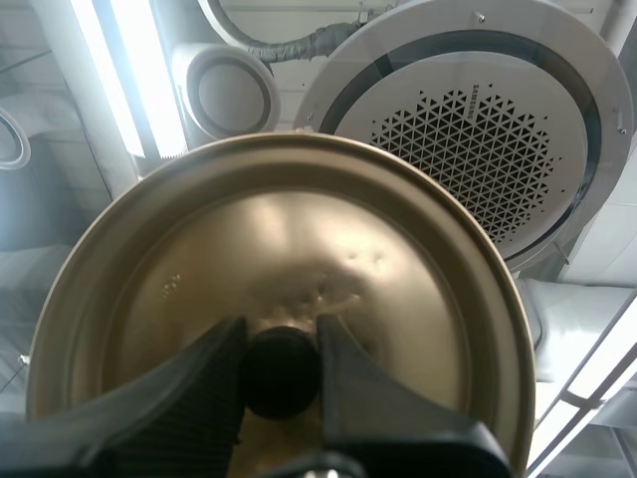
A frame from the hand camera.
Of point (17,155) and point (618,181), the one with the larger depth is point (17,155).
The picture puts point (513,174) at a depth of 1081 mm.
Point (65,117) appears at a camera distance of 1845 mm.
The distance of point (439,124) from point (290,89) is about 490 mm.
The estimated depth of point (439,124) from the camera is 1030 mm.
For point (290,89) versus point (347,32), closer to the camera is point (347,32).
